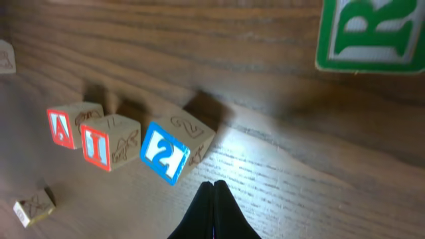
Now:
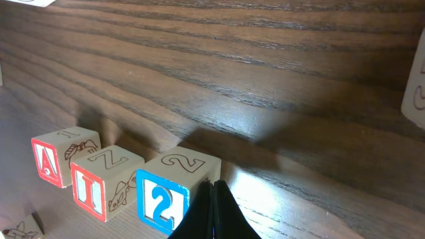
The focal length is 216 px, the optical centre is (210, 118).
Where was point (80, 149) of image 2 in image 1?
[87, 117]
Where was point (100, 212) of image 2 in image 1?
[105, 163]
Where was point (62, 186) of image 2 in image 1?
[74, 147]
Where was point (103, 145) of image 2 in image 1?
[106, 114]
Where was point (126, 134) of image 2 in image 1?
[125, 103]
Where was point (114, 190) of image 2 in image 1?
[116, 145]
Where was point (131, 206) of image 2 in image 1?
[131, 166]
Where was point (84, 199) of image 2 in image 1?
[92, 154]
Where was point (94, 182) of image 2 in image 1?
[100, 138]
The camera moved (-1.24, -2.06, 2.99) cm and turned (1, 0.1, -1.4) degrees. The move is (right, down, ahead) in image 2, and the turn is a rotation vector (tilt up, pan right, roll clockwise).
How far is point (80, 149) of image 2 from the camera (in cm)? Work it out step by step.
Match in image 1: (87, 117)
Lens distortion: small
Without the rotation = (87, 117) rotated by (-1, -0.1, 1.4) degrees = (87, 118)
Parallax in y = 118 - 149 = -31 px
Pixels from centre = 118 - 118 = 0 px
Depth = (focal length · move down - pixels from centre · move ahead) / parallax = (216 · (-2.06) - 0 · 2.99) / (-31) = (-444.96 - 0) / (-31) = -444.96 / (-31) = 14.4 cm
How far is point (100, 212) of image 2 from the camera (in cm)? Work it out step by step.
Match in image 1: (105, 163)
Lens distortion: small
Without the rotation = (105, 163) rotated by (-1, -0.1, 1.4) degrees = (103, 164)
Parallax in y = 164 - 212 = -48 px
Pixels from centre = 164 - 118 = 46 px
Depth = (focal length · move down - pixels from centre · move ahead) / parallax = (216 · (-2.06) - 46 · 2.99) / (-48) = (-444.96 - 137.54) / (-48) = -582.5 / (-48) = 12.1 cm
